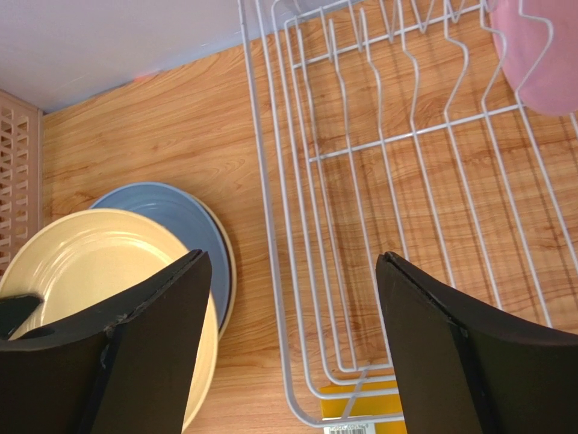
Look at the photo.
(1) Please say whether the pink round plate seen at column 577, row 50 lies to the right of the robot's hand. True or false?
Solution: True
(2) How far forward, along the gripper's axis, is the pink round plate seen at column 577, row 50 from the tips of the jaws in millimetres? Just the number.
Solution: 160
